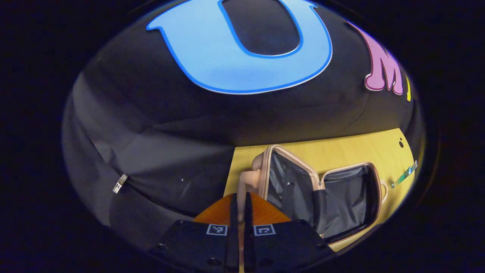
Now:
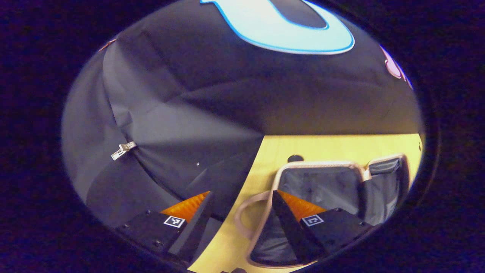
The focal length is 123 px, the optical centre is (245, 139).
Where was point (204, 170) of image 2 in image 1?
[189, 183]
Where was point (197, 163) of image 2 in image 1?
[182, 179]
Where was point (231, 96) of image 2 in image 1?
[199, 125]
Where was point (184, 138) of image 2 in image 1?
[166, 162]
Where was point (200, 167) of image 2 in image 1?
[184, 181]
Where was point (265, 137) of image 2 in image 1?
[236, 148]
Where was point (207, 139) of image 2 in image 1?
[185, 159]
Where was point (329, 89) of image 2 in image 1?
[289, 113]
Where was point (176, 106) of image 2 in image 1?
[152, 136]
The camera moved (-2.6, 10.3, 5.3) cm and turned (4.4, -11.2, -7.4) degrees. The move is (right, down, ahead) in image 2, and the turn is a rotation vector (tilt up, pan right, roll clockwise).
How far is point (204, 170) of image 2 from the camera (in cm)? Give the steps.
Match in image 1: (189, 183)
Lens distortion: too large to triangulate
Depth: about 48.1 cm
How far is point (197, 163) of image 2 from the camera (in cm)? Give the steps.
Match in image 1: (182, 179)
Lens distortion: too large to triangulate
Depth: about 45.7 cm
